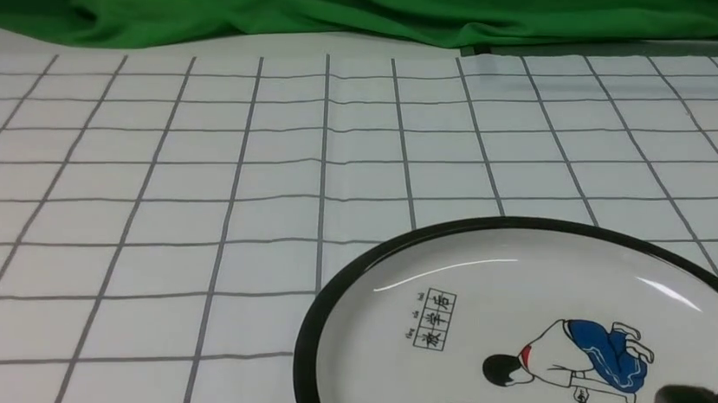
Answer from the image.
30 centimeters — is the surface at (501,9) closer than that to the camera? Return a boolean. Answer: False
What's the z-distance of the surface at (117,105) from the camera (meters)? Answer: 0.505 meters.
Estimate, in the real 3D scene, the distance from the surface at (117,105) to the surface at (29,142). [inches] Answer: 2.4 inches.
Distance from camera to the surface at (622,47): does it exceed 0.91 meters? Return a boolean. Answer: False
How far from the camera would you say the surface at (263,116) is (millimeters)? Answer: 495 millimeters.
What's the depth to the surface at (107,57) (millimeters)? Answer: 567 millimeters.
